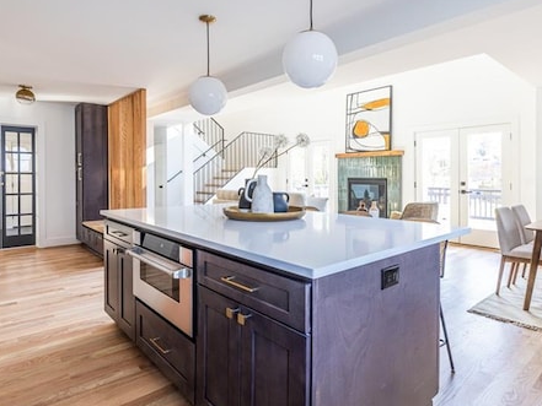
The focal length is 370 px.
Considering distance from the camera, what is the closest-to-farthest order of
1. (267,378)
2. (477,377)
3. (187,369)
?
1. (267,378)
2. (187,369)
3. (477,377)

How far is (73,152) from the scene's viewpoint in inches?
238

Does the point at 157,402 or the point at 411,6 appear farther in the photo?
the point at 411,6

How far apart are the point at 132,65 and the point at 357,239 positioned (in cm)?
324

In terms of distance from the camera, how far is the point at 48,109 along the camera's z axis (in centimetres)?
579

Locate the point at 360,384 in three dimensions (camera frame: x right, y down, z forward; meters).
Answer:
(0.31, 0.64, 1.33)

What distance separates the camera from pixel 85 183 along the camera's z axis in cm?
555

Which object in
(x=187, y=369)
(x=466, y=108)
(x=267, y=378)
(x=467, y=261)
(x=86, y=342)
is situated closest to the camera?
(x=267, y=378)

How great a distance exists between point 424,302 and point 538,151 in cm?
451

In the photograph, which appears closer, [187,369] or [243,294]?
[243,294]

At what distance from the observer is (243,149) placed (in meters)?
9.61

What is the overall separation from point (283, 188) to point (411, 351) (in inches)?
296

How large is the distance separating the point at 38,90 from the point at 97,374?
4.18m

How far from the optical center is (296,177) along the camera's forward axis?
8754 mm

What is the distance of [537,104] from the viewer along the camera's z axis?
4.82 m

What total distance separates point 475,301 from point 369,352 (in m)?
2.59

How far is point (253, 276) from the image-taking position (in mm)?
1350

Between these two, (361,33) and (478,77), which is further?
(478,77)

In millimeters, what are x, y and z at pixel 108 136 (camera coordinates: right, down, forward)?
(-2534, -1041, 5696)

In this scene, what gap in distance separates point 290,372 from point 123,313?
5.56ft

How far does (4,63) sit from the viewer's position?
362 cm

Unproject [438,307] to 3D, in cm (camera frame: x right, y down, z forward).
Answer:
(76, 47, 172)

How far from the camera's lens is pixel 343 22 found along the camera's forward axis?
2.73 meters
